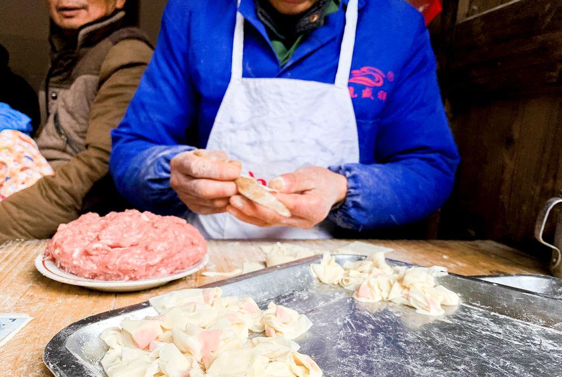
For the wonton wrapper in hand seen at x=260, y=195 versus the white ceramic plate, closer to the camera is the white ceramic plate.
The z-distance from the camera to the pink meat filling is 739 mm.
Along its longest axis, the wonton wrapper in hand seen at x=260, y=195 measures 97 mm.
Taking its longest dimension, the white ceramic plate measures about 213 mm.
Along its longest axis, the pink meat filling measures 212 mm.
